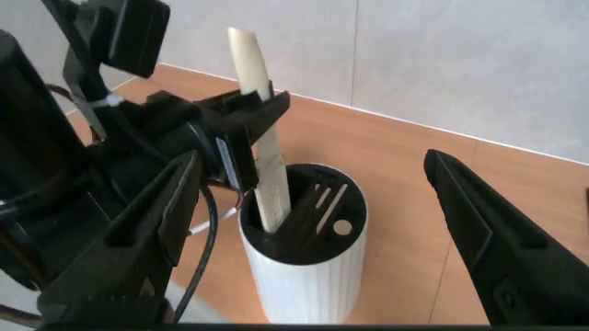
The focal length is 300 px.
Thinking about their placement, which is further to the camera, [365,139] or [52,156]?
[365,139]

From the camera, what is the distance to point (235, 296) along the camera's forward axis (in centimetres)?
49.0

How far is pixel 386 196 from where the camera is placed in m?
0.622

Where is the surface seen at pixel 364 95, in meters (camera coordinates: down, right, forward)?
(-0.182, 0.183, 0.771)

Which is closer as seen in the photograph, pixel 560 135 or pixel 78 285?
pixel 78 285

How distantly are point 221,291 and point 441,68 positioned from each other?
611 millimetres

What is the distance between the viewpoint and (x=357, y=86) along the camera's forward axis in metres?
0.767

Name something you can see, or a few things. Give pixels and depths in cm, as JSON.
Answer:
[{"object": "white holder", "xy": [303, 271], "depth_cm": 30.7}]

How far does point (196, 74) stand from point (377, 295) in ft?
3.063

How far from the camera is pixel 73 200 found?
202 mm

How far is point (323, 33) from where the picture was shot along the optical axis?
28.50 inches

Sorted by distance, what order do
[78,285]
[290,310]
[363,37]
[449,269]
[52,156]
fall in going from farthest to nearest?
[363,37] > [449,269] > [290,310] > [52,156] > [78,285]

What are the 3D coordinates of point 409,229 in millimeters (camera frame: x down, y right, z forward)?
(117, 215, 560)

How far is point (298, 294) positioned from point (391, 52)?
1.833 ft

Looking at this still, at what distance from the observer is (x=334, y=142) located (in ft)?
2.501

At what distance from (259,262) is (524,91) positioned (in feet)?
1.962

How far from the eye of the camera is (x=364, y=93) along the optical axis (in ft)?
2.516

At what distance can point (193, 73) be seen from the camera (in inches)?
42.71
